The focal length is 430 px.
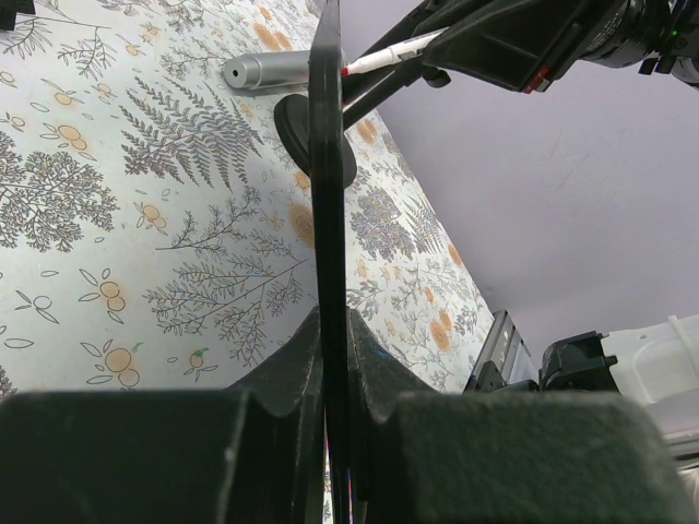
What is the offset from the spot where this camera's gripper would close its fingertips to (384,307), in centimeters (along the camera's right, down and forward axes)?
(4.6, 2.4, 28.3)

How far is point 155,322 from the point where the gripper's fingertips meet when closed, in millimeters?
126

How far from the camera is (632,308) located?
66.8cm

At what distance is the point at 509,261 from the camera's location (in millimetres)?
728

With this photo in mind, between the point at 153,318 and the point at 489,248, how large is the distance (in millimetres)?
623

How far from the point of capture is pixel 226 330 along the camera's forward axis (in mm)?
262

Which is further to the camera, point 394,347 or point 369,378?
point 394,347

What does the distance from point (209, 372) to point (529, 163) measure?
61.5cm

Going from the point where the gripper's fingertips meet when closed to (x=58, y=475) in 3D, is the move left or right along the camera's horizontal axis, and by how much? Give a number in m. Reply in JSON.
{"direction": "left", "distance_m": 0.018}

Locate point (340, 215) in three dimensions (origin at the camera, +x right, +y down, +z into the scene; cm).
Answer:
(0.0, -0.9, 7.9)

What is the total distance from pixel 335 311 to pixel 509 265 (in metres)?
0.704

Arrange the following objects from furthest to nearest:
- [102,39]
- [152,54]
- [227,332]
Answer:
[152,54] → [102,39] → [227,332]

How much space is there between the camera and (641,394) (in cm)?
39.3

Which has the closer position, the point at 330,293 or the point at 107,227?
the point at 330,293

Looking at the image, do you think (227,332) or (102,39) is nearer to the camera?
(227,332)

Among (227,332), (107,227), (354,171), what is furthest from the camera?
(354,171)

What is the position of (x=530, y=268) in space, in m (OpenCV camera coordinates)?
(0.318, 0.003, 0.717)

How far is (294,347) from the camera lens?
10.6 cm

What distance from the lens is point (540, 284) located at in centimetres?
71.8

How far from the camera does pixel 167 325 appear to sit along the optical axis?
0.762ft

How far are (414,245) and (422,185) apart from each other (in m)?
0.225

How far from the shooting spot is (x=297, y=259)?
13.88 inches

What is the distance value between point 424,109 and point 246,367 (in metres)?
0.604

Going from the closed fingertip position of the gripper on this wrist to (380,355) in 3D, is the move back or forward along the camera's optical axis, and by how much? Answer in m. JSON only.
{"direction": "back", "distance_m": 0.049}

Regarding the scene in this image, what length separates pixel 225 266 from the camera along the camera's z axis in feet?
0.936

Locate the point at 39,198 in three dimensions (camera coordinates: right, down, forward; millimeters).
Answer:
(-148, -33, 209)

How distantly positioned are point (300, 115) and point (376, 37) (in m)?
0.386
